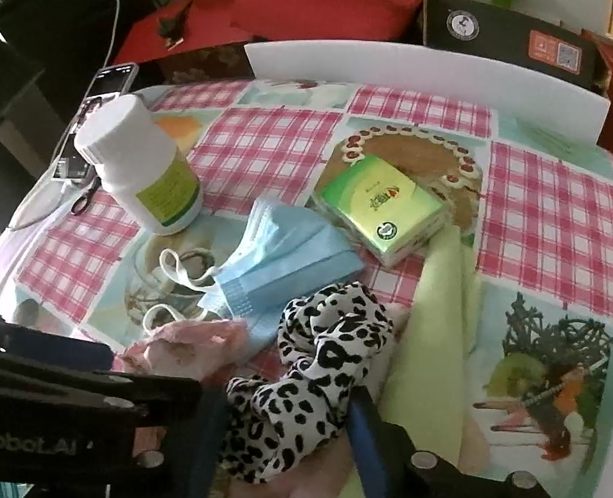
Q1. Roughly how far is point (37, 190) from point (303, 293) in the actual scene, in cm? No need to be exact. Number only.
A1. 39

Q2. closest to cam between point (281, 29) and point (175, 466)?
A2. point (175, 466)

Q3. If I'm looking through this camera, how far away is point (37, 190), in cm? No need to be exact. Number only.
A3. 34

Q4. depth of point (157, 95)
Measure in cm. No need to be exact. Number only.
A4. 39

Q5. Find the depth of point (162, 239). Measure in cm. No need to be exact. Number only.
A5. 25

Q6. What's the camera depth reading for point (114, 203), in cm? No need to be exact. Number only.
A6. 29

